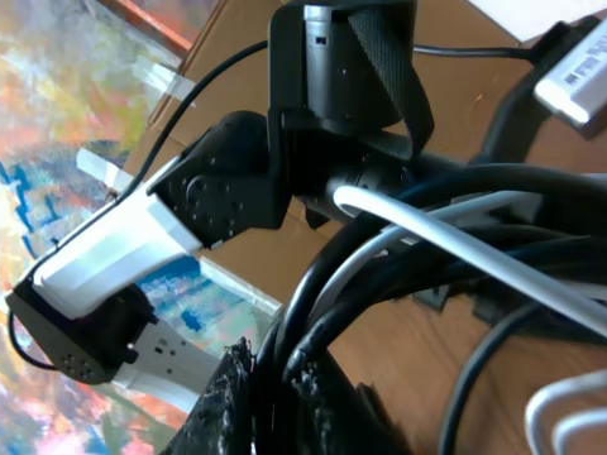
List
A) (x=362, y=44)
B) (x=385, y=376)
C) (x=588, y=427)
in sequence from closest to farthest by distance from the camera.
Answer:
(x=362, y=44) → (x=588, y=427) → (x=385, y=376)

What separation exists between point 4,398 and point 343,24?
4.044 feet

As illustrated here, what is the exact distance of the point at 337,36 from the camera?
7.29 inches

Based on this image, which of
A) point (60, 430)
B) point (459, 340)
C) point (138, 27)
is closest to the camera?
point (459, 340)

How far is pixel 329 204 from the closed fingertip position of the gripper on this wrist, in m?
0.142

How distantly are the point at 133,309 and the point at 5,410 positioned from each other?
0.943 m

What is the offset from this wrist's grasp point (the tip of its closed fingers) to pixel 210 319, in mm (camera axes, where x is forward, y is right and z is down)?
(913, -223, 194)

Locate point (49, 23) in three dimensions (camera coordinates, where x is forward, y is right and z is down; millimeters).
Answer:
(823, -544, -440)

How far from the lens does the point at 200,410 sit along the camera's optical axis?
0.066 metres

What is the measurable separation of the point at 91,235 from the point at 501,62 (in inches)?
37.67

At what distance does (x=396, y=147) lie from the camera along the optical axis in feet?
0.698

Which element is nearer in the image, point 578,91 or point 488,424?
point 578,91

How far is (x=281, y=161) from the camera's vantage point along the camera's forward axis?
22.2 centimetres

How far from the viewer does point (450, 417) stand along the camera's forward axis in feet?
1.607

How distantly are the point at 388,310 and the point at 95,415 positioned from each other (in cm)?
80.8

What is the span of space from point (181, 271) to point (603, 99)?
3.022 feet

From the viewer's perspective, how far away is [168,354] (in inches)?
15.34

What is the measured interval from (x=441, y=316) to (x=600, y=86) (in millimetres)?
496

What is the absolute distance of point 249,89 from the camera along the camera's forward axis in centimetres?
89.3

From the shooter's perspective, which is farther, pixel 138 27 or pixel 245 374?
pixel 138 27

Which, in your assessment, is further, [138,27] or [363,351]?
[138,27]

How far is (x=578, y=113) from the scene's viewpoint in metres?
0.167

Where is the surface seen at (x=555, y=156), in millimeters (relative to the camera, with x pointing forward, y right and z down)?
(609, 352, -101)

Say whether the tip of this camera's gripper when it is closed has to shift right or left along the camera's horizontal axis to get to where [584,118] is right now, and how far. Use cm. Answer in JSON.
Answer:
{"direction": "right", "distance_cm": 11.8}

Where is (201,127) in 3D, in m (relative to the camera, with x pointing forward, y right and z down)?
(0.903, -0.229, -0.226)

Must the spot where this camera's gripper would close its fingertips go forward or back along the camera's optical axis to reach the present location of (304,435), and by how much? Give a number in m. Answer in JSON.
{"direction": "back", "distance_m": 0.033}

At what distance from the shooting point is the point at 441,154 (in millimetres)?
950
